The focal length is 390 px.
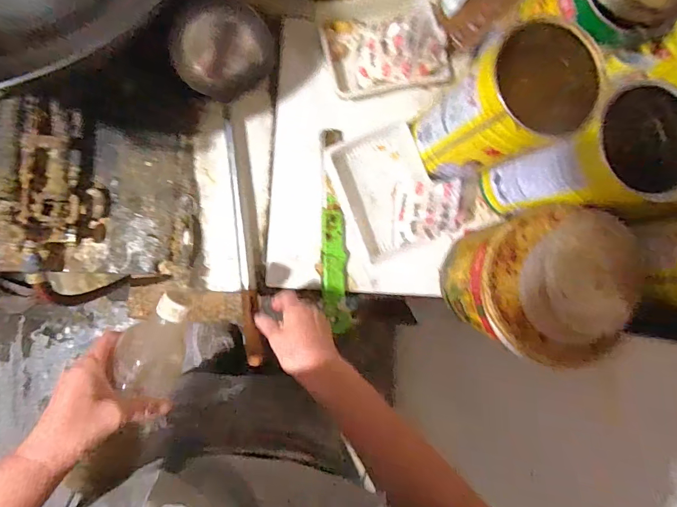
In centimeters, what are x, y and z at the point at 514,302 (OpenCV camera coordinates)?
(20.2, 5.6, 47.0)

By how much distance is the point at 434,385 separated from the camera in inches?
32.45

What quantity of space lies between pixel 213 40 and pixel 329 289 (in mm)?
372

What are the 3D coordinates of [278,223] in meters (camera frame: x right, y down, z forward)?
(-0.091, -0.045, 0.579)

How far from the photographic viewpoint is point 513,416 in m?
0.671

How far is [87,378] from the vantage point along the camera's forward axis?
34.7cm

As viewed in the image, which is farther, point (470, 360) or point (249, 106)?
point (470, 360)

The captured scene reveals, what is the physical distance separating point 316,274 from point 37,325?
0.953m

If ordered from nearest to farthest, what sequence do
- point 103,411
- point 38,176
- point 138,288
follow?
point 103,411
point 38,176
point 138,288

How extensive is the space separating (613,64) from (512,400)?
0.506 meters

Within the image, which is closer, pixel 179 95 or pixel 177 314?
pixel 177 314

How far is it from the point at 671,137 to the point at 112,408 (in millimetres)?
639

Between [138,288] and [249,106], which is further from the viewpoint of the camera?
[138,288]

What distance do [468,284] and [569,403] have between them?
0.238m

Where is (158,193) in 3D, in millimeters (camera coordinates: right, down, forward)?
(-257, -86, 543)

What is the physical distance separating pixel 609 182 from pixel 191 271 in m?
0.522

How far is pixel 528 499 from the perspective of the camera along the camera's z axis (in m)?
0.629

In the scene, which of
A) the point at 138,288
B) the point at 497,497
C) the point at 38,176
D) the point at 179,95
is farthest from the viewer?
the point at 138,288

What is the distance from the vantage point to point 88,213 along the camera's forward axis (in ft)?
1.708

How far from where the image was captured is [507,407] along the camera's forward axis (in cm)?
68.3

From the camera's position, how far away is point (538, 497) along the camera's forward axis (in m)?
0.614

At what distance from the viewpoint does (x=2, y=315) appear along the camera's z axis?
1031 millimetres

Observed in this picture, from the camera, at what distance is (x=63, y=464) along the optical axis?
313 mm
